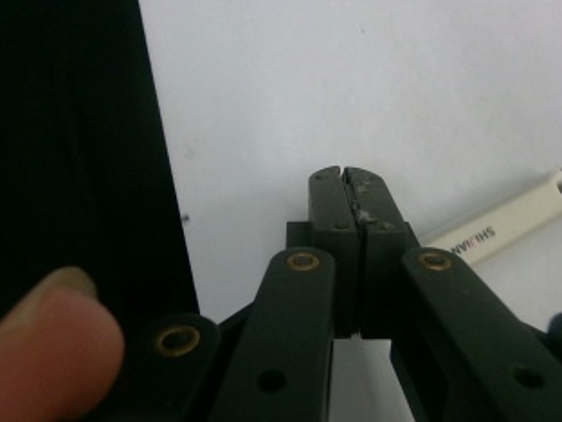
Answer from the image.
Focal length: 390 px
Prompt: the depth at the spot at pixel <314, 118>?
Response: 0.120 m

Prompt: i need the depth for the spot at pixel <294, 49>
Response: 0.127 m

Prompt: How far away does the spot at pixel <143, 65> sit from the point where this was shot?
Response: 0.131 m

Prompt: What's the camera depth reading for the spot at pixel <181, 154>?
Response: 0.121 m

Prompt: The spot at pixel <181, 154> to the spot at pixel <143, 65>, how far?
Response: 0.035 m

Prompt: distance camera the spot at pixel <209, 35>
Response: 0.131 m

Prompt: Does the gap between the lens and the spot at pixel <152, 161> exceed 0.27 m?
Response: no

